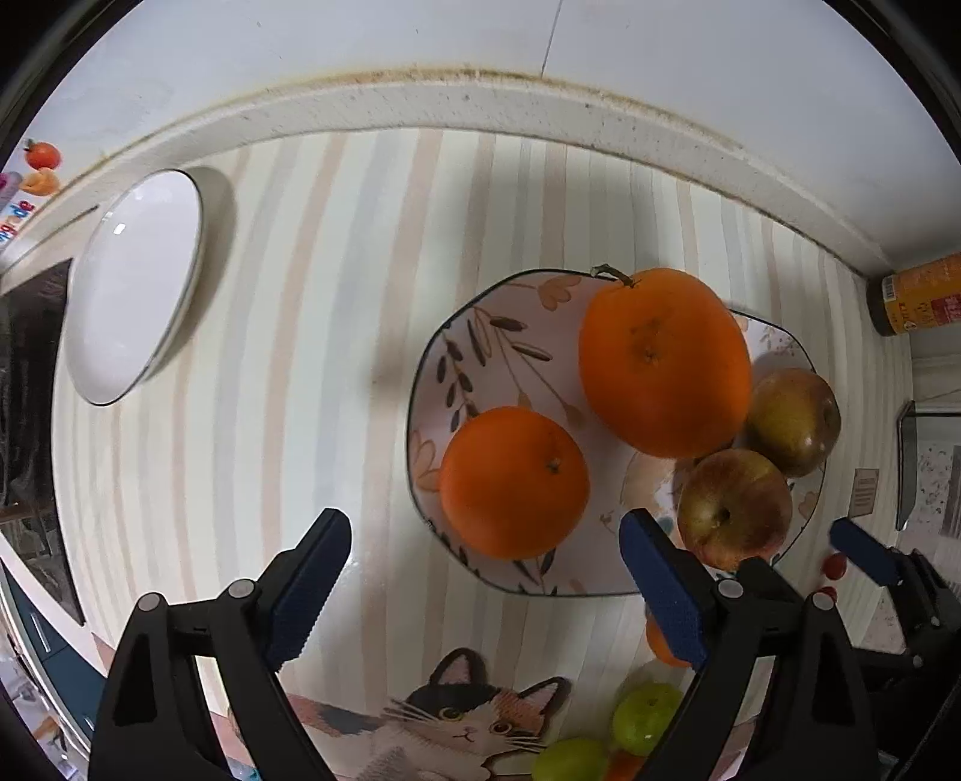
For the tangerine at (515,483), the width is 6.0 cm.
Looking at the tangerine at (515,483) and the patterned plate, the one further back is the patterned plate.
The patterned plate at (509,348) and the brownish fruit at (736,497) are 13.1 cm apart.
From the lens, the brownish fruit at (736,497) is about 13.6 cm away.
